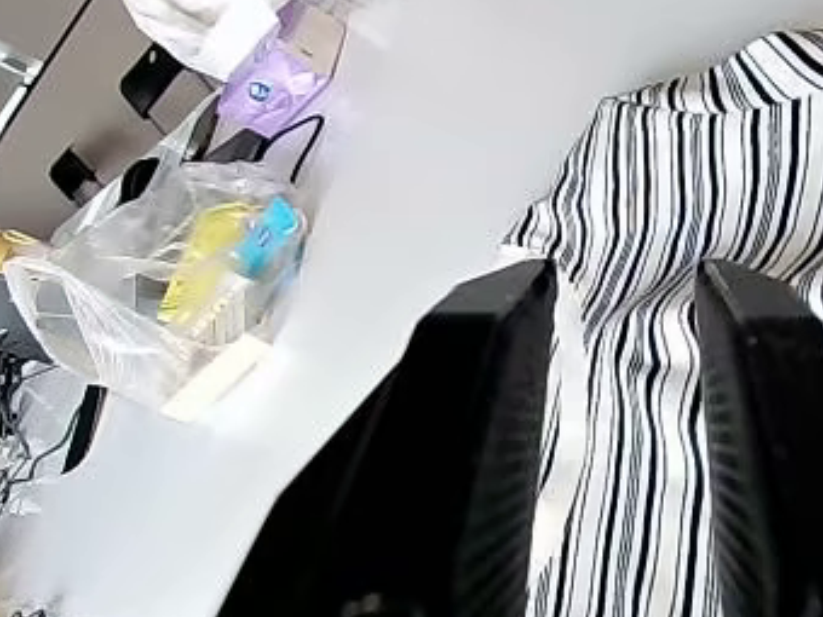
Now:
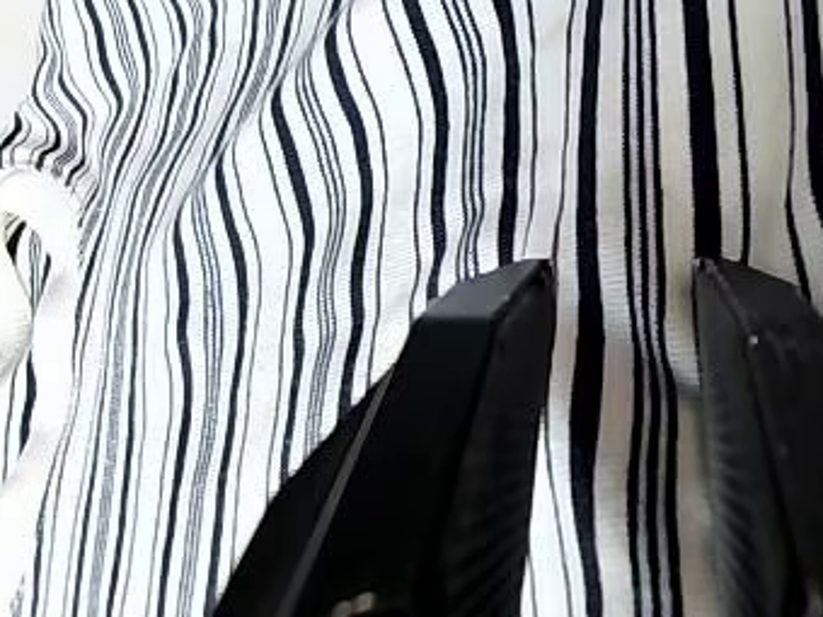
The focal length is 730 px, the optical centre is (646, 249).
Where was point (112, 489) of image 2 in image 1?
hidden
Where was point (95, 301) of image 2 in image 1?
hidden
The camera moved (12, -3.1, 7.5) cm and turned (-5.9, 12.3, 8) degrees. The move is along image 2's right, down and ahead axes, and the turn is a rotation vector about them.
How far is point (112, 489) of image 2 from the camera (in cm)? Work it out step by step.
In image 1: hidden, so can't triangulate
Estimated depth ≈ 17.2 cm
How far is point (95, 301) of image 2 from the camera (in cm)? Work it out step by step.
In image 1: hidden, so can't triangulate
Estimated depth ≈ 19.3 cm
